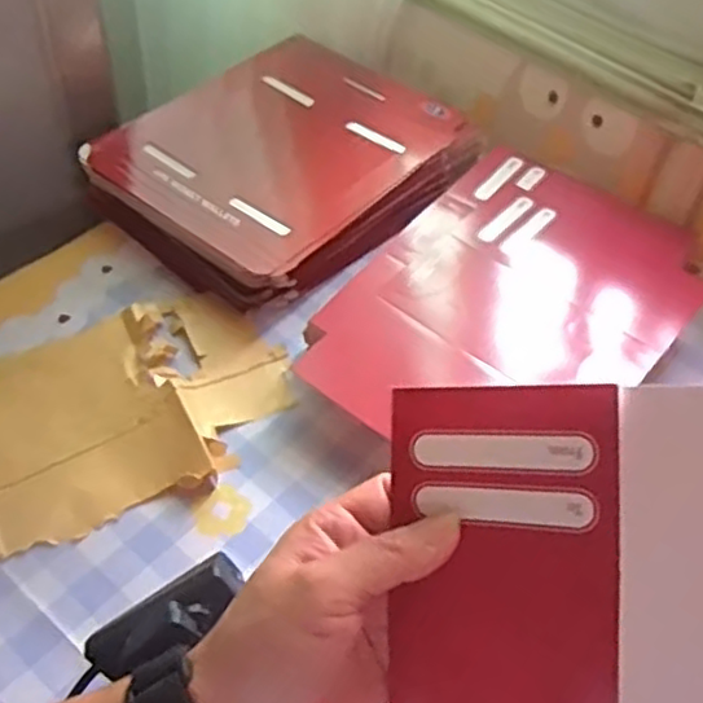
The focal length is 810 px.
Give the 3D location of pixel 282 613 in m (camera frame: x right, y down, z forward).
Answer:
(-0.024, 0.093, 0.276)

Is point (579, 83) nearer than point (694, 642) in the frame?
No

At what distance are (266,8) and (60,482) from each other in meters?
0.530

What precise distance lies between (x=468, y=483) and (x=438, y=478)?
11mm

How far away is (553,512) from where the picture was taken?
282mm

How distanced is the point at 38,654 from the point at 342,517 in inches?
8.17

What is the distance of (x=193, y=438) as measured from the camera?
0.487m

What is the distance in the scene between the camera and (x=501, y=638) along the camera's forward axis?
0.951 feet

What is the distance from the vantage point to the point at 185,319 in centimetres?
57.1

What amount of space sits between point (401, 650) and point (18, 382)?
0.339 meters

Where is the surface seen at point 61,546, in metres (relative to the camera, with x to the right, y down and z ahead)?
(-0.167, 0.113, 0.447)

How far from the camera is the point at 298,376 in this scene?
53.3 cm

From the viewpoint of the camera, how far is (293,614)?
0.900 ft

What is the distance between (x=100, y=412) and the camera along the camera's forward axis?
20.24 inches

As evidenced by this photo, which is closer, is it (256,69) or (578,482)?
(578,482)

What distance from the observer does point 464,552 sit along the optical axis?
0.297 meters

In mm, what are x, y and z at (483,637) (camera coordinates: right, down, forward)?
(49, 107, 293)

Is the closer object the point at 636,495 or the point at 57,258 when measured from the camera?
the point at 636,495

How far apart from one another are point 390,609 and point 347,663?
31mm

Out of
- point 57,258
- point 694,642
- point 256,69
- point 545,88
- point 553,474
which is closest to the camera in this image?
point 694,642

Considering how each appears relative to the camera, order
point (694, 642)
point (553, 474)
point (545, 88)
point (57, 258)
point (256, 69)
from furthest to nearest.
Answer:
1. point (256, 69)
2. point (545, 88)
3. point (57, 258)
4. point (553, 474)
5. point (694, 642)

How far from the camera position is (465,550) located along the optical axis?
0.297 metres

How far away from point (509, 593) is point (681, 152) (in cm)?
45.6
